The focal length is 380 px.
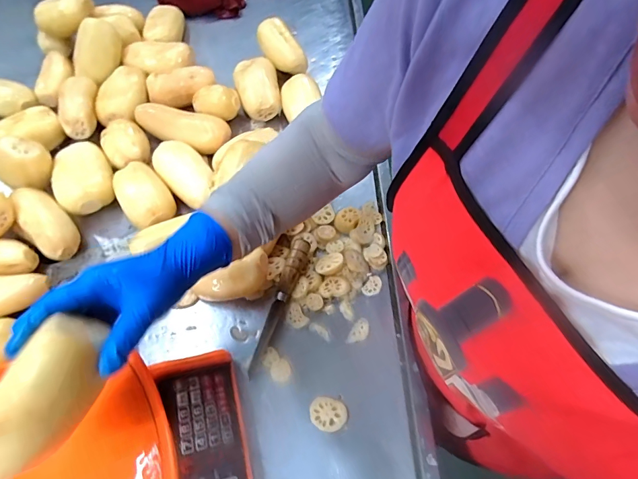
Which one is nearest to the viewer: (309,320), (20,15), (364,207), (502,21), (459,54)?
(502,21)

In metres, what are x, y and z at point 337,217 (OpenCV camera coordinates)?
(0.030, -0.035, 0.611)

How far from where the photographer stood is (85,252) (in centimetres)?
60.5

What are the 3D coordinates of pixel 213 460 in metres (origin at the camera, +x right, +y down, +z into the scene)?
(-0.119, 0.248, 0.429)

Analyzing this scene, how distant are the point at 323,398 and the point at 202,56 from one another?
29.50 inches

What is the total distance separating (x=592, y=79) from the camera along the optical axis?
17.6 cm

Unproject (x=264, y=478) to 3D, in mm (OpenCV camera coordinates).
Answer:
(-66, 290, 462)

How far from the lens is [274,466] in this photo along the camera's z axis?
1.535 feet

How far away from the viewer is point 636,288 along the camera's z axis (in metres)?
0.18

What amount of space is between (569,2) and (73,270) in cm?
66.7

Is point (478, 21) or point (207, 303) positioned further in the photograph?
point (207, 303)

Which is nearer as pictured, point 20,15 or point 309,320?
point 309,320

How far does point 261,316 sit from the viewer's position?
1.805 ft

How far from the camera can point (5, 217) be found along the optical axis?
21.70 inches

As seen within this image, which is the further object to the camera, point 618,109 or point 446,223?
point 446,223

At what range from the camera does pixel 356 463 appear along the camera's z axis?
1.551 feet

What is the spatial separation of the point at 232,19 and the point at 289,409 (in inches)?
32.70

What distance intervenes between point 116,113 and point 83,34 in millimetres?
168

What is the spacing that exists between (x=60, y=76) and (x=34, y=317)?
0.63m

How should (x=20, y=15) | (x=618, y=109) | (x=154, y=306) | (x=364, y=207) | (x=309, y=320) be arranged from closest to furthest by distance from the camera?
(x=618, y=109), (x=154, y=306), (x=309, y=320), (x=364, y=207), (x=20, y=15)

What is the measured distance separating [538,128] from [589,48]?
0.04 meters

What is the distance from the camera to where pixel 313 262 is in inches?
22.96

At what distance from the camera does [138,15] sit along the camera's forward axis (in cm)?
81.8
